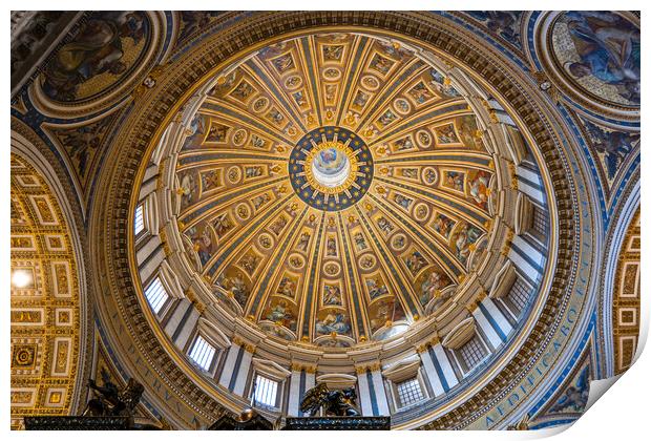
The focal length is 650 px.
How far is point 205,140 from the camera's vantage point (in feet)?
92.0

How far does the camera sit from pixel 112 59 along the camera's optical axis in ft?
48.8

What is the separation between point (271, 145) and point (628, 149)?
782 inches

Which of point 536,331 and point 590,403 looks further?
point 536,331

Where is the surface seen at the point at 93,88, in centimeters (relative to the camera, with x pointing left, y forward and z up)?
(537, 1518, 306)

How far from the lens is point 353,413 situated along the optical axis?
17484 mm

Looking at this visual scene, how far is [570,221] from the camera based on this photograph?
1792 cm

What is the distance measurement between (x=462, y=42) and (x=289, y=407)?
13.8m

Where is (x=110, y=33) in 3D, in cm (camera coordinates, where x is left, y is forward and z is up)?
(459, 1398, 401)

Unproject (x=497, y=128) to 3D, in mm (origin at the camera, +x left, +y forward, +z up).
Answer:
(-6233, 23750, 3336)

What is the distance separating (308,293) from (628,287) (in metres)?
17.5

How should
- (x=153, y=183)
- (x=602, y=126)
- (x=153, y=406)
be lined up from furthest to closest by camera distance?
(x=153, y=183), (x=153, y=406), (x=602, y=126)

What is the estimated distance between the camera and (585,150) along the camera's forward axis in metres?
16.3

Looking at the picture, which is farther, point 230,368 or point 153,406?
point 230,368

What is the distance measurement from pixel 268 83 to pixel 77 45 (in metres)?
16.3

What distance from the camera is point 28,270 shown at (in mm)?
16938

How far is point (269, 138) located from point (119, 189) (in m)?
14.7

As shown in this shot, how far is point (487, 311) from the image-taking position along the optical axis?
23.5 m

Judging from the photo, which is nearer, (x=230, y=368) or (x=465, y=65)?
(x=465, y=65)

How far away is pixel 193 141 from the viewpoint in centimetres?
2664

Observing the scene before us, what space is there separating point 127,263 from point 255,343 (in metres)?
8.80

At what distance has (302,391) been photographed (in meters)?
24.3

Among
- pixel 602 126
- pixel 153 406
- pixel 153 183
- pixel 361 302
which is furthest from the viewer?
pixel 361 302
